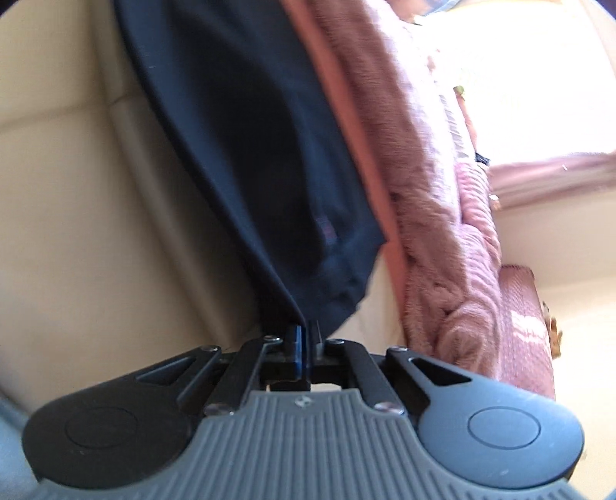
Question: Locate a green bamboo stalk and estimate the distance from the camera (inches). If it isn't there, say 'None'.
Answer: None

Question: Find a sofa. Give the pixel, then the depth in inches. If it isn't there, say 'None'.
Answer: x=77, y=192, 4.9 inches

Question: Please tell me whether the point at x=158, y=209 or the point at x=533, y=353 is farther from the camera.
Answer: point at x=533, y=353

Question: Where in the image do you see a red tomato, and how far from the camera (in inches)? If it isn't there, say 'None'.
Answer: None

